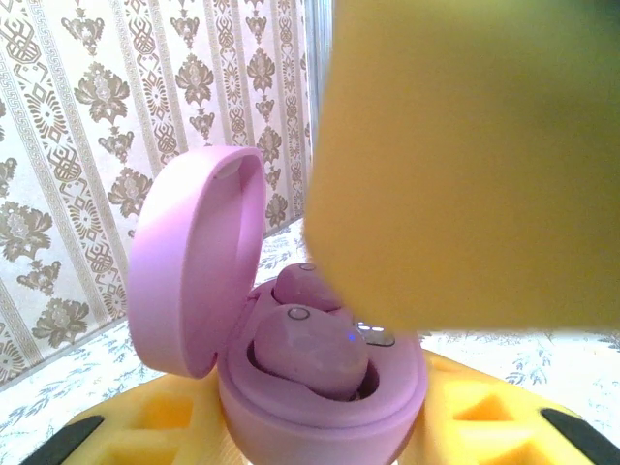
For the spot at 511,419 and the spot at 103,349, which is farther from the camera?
the spot at 103,349
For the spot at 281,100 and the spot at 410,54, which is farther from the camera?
the spot at 281,100
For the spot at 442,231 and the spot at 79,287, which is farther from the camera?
the spot at 79,287
